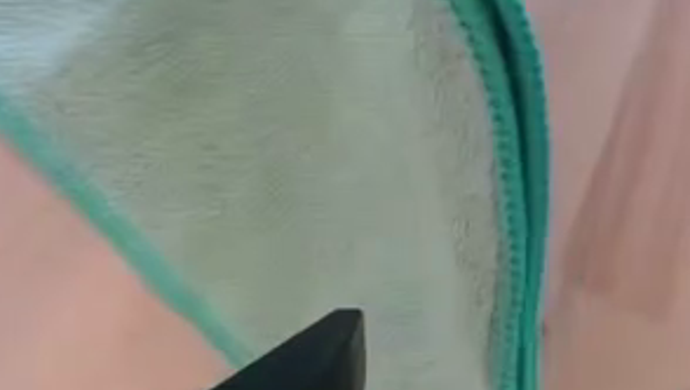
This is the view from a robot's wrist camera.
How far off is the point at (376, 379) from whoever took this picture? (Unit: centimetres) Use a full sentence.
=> The z-distance from the camera to the point at (376, 379) is 19.2 centimetres.
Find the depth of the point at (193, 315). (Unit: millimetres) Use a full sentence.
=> Looking through the camera, the point at (193, 315) is about 195 millimetres away.
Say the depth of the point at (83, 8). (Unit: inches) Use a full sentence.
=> The point at (83, 8) has a depth from the camera of 8.5 inches.
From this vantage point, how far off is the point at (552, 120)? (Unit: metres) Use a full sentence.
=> In this image, the depth of the point at (552, 120) is roughly 0.216 metres.
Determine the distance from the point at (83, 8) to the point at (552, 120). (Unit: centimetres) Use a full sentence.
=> Measured point to point, the point at (83, 8) and the point at (552, 120) are 13.2 centimetres apart.
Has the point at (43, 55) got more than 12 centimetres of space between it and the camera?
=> yes
